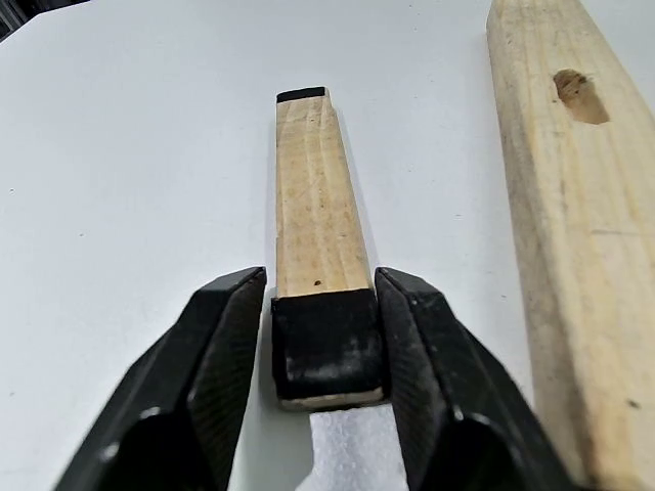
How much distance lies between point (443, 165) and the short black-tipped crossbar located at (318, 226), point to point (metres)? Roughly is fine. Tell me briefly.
Just about 0.06 m.
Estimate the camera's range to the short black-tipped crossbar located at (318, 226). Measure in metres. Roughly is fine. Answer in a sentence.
It's roughly 0.11 m from the lens.
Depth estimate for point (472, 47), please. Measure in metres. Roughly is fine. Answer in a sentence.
That's 0.16 m.
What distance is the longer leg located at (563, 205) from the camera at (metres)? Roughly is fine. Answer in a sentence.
Its depth is about 0.08 m.
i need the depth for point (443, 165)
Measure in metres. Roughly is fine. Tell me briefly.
Around 0.12 m.
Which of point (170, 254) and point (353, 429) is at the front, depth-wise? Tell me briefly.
Looks like point (353, 429).
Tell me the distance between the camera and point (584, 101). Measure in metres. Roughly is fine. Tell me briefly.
Looks like 0.11 m.
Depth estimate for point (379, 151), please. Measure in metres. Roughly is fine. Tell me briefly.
0.13 m, roughly.
